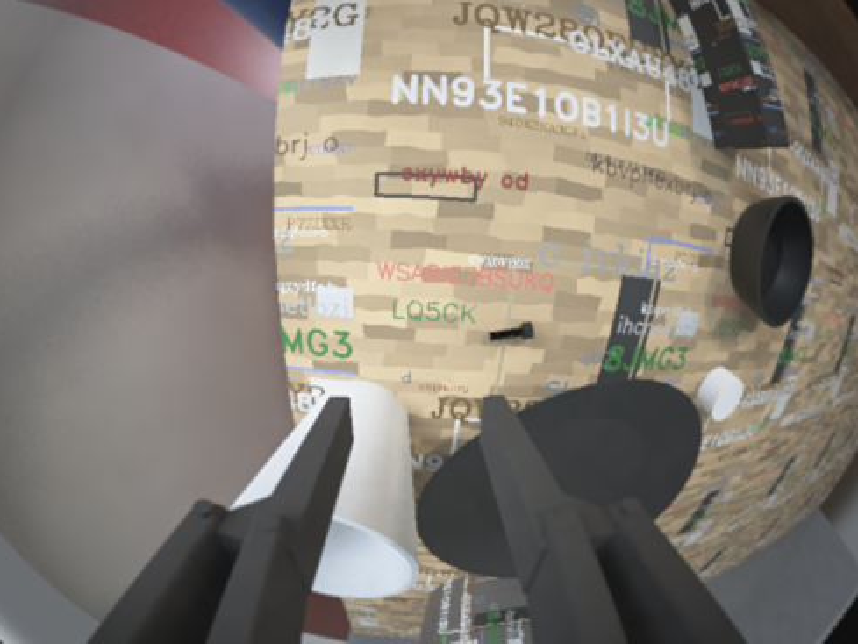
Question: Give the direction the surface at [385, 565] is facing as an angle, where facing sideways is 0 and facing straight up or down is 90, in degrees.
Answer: 7 deg.

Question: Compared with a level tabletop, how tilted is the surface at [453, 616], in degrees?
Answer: 83 deg.

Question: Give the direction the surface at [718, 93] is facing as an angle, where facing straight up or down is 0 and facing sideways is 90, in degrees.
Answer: 90 deg.

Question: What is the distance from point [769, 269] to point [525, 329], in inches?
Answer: 8.6 inches.

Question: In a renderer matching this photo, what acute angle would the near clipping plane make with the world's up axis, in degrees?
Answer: 69 deg.

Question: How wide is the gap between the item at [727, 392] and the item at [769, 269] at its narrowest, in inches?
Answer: 1.9 inches.

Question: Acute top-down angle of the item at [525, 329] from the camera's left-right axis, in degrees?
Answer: 9 deg.

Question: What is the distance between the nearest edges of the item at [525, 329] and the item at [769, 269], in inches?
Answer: 6.1 inches.

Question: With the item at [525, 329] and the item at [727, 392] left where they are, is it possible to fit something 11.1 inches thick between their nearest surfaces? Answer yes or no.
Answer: No.

